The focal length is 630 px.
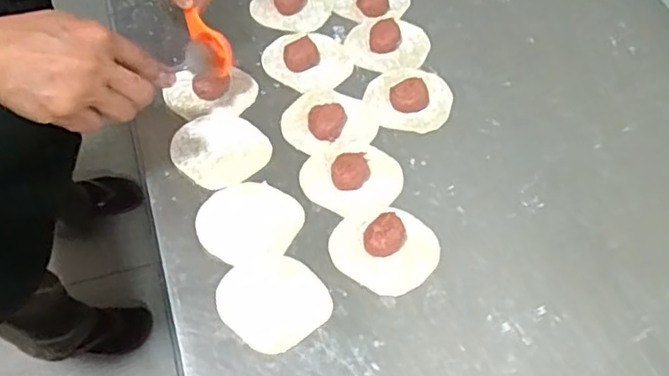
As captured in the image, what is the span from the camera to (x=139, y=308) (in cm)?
124.0

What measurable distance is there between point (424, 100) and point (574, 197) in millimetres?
165

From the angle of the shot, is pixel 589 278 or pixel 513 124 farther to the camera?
pixel 513 124

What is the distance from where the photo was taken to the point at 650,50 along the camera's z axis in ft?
2.234

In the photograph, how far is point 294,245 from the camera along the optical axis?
1.718 feet

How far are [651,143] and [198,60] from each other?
435 millimetres

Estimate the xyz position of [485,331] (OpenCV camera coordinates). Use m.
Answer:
(0.120, 0.114, 0.501)

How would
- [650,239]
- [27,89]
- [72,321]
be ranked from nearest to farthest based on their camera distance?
[27,89] < [650,239] < [72,321]

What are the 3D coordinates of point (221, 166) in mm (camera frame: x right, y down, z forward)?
(-102, -19, 561)

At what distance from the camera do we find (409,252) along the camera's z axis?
0.531 m

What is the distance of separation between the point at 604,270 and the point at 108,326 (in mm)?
963

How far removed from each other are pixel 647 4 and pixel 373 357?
525 mm

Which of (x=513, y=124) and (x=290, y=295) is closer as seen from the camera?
(x=290, y=295)

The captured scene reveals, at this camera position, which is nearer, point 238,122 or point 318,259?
point 318,259

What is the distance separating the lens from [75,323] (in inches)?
45.64

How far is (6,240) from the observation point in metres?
0.694

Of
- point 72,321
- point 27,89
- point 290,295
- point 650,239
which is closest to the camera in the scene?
point 27,89

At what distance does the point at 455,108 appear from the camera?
0.624m

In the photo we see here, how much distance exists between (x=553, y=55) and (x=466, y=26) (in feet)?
0.316

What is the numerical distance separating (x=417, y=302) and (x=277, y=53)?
0.289 m

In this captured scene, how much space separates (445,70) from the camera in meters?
0.646

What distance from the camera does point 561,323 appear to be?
50.9 cm

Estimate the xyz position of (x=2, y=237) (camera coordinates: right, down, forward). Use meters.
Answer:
(-0.370, 0.055, 0.687)
